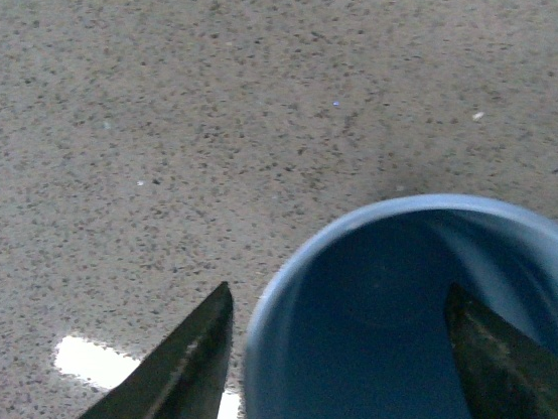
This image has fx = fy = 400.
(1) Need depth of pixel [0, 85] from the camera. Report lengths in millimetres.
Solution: 226 millimeters
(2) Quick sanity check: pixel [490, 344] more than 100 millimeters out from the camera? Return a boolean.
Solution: false
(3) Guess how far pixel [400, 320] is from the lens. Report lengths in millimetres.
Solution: 172 millimeters
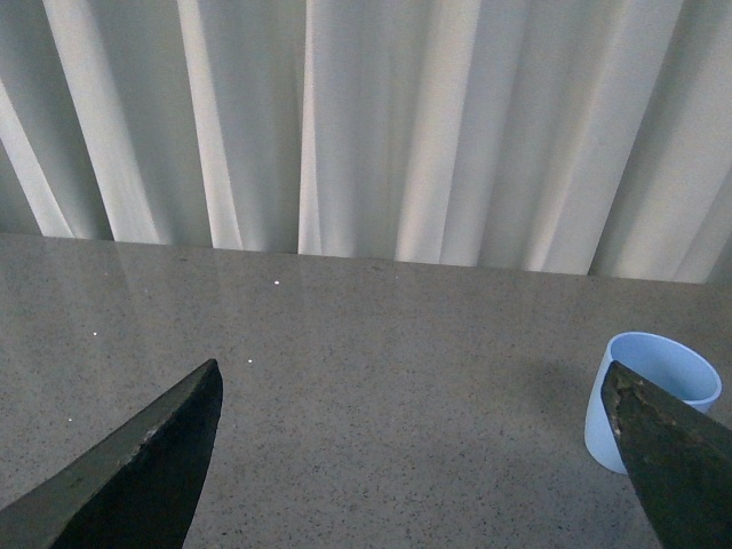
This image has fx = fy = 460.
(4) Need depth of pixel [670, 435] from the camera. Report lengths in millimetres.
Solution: 79 millimeters
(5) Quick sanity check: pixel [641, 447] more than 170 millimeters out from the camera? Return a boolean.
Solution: false
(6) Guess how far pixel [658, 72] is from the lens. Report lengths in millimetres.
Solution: 503 millimeters
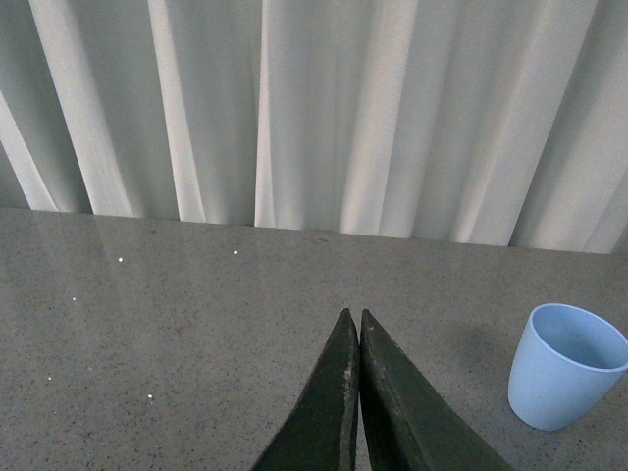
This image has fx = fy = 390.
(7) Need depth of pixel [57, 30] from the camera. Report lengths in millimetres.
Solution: 507 millimeters
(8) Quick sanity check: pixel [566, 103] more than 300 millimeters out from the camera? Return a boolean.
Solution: true
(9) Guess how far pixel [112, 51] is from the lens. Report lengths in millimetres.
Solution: 545 millimeters
